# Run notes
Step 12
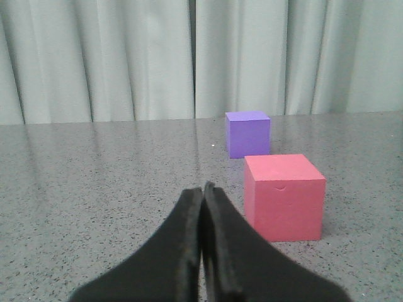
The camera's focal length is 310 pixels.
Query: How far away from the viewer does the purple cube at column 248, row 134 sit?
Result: Its depth is about 46.2 cm.
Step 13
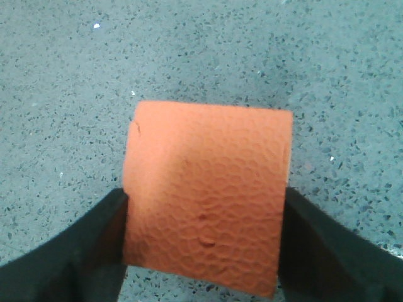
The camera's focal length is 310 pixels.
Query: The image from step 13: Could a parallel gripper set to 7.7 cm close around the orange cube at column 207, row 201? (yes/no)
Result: yes
